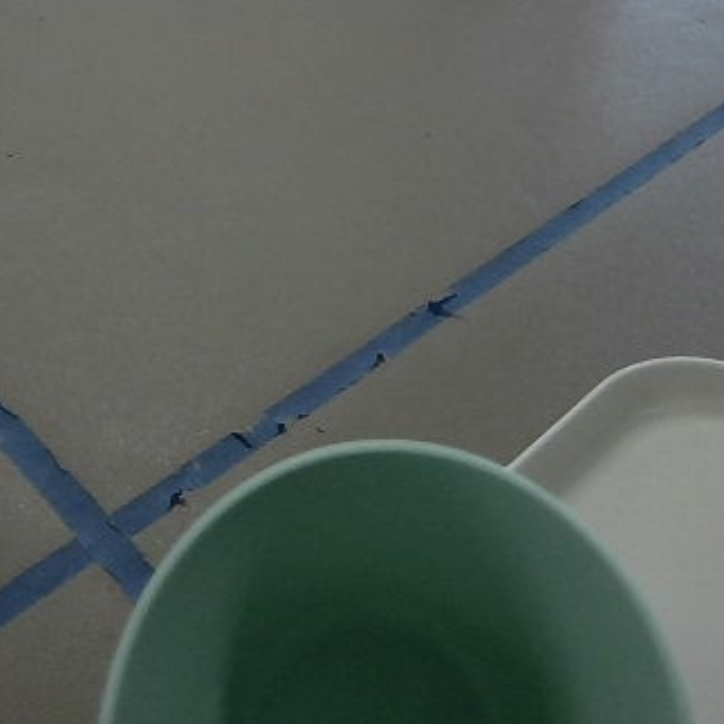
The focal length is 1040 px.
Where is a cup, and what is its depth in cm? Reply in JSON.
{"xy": [382, 597], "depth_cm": 21.4}
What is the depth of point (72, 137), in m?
0.434
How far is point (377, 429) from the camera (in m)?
0.300
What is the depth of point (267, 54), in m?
0.483
